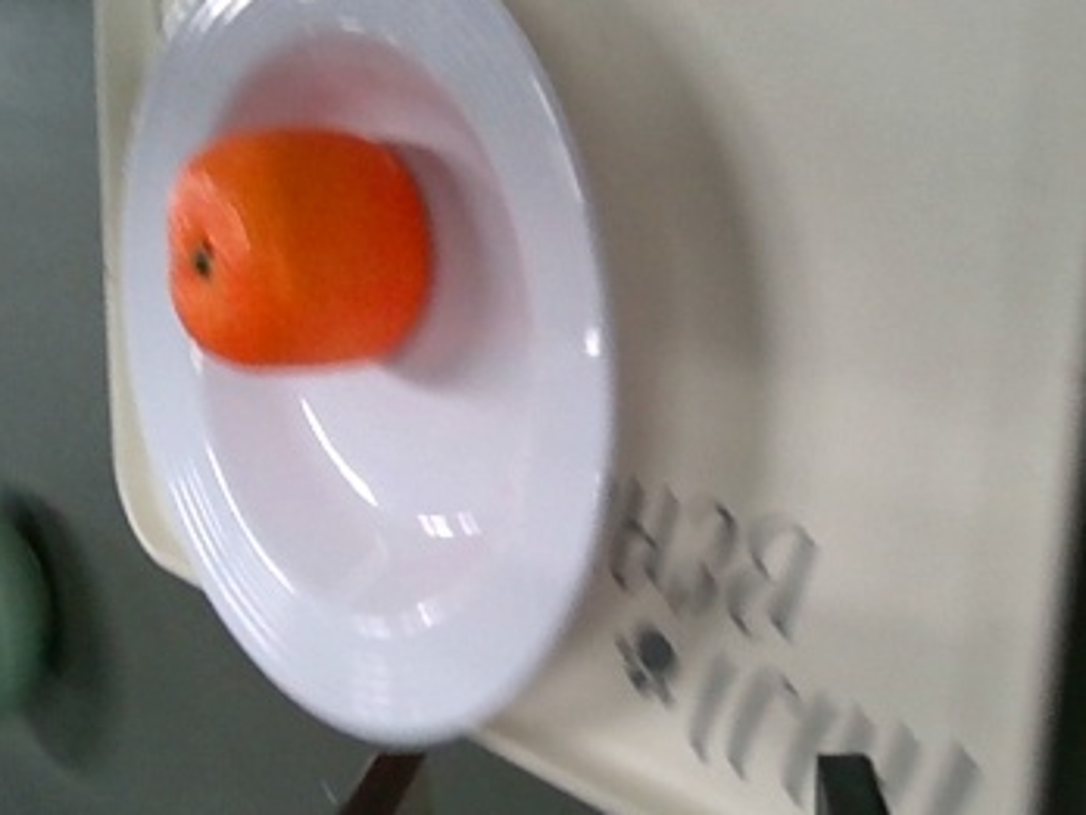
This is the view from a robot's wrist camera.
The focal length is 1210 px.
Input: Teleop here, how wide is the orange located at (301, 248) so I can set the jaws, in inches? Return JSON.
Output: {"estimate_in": 2.7}
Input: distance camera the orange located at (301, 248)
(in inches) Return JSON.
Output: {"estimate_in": 12.0}
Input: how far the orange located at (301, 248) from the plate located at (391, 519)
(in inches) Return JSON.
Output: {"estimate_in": 3.7}
